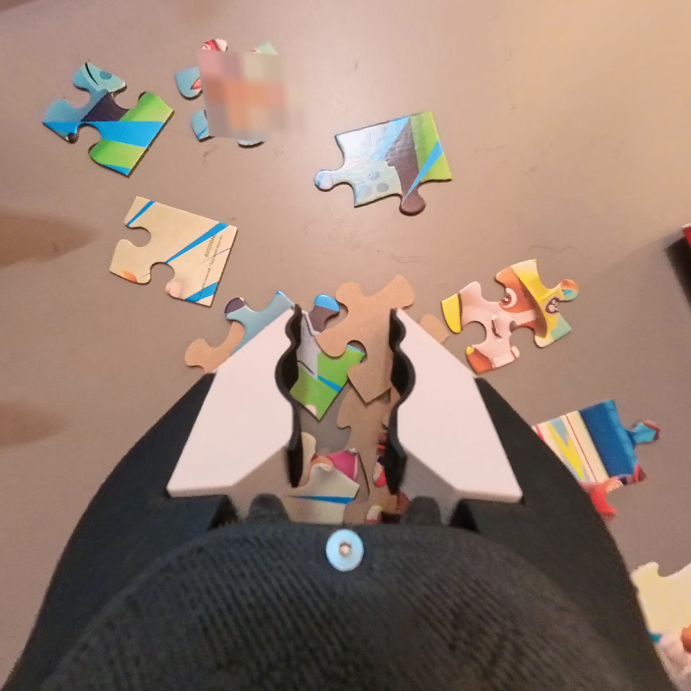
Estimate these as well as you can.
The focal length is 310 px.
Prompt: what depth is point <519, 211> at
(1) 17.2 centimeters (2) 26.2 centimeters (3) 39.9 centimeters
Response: 1

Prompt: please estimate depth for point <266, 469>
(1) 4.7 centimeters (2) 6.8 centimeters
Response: 2

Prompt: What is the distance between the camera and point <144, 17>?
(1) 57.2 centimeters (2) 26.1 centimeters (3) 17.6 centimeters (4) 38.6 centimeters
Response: 3

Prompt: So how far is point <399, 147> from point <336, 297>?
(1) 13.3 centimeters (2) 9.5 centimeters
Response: 2

